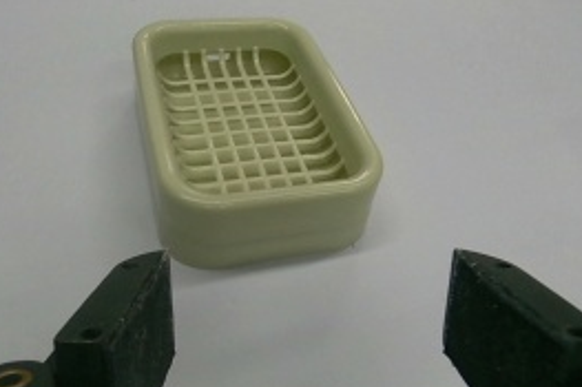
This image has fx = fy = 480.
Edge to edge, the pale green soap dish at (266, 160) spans 8.5 cm.
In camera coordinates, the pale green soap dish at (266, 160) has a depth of 19.9 cm.
